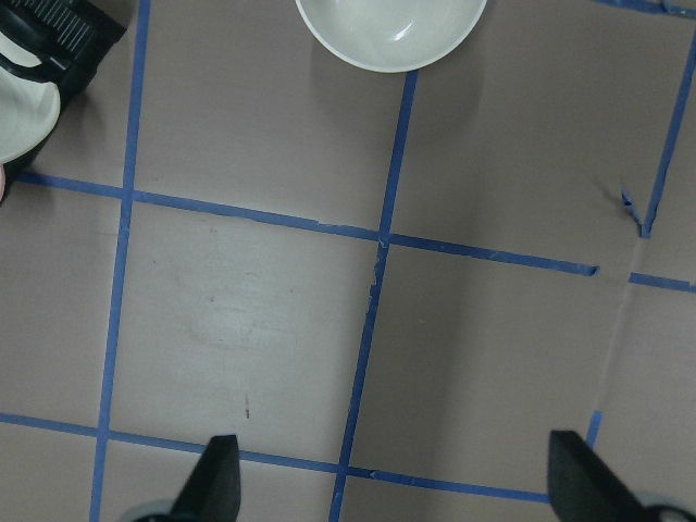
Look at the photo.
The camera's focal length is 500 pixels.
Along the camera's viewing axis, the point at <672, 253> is 18.6 inches out.
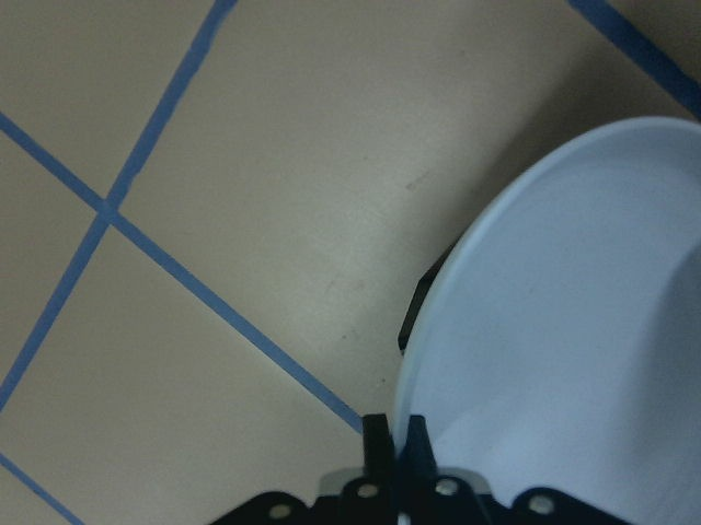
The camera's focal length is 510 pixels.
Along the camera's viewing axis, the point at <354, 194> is 10.2 inches out.
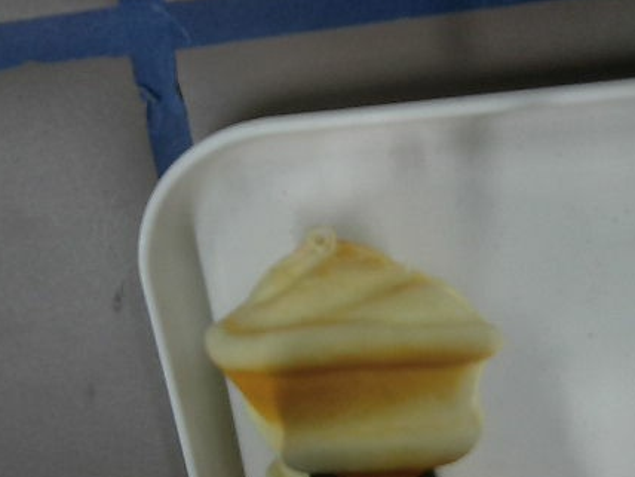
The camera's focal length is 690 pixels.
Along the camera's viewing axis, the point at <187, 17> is 5.8 inches out.
